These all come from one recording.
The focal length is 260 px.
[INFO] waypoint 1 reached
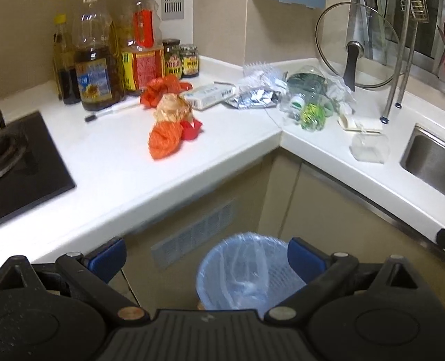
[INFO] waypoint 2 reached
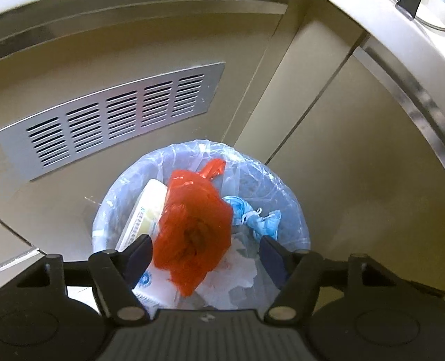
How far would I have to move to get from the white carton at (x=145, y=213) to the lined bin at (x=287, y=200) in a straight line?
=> roughly 17.1 centimeters
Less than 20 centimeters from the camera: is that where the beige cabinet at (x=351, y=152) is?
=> No.
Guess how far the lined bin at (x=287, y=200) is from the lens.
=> Looks like 31.8 centimeters.
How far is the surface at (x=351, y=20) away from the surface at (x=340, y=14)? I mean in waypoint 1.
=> Around 4.9 centimeters.
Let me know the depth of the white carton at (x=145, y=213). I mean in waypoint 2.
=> Looks like 26.3 centimeters.
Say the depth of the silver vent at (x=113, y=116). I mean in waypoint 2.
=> Looks like 22.6 centimeters.
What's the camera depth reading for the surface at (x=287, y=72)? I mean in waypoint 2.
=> It's about 32.2 centimeters away.
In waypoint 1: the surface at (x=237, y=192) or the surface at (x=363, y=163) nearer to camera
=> The closer one is the surface at (x=363, y=163).
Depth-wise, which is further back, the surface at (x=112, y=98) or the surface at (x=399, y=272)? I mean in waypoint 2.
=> the surface at (x=399, y=272)
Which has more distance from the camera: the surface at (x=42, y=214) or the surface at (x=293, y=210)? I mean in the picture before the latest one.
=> The surface at (x=293, y=210) is the more distant one.
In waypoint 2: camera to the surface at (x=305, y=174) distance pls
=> I'd estimate 36.7 centimeters.
